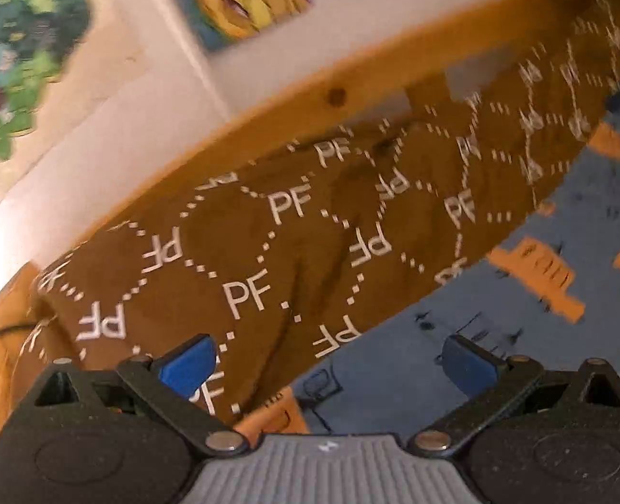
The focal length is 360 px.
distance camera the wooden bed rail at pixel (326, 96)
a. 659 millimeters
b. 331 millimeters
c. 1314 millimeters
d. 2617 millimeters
b. 331 millimeters
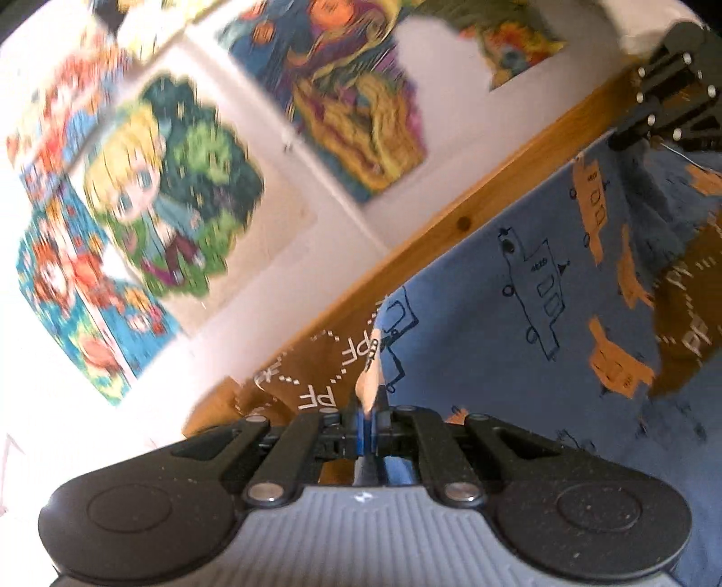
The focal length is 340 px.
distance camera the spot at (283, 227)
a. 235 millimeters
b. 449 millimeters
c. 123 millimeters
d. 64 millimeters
b. 449 millimeters
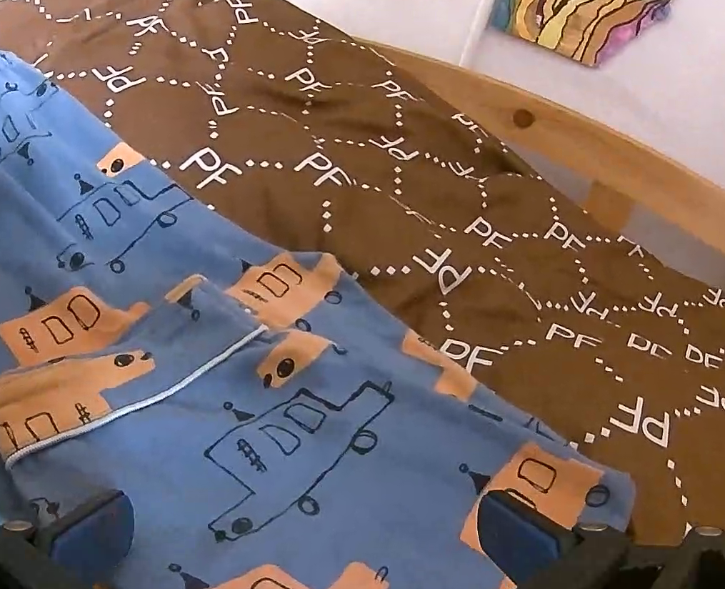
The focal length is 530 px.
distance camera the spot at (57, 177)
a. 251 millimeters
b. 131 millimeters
a. 251 millimeters
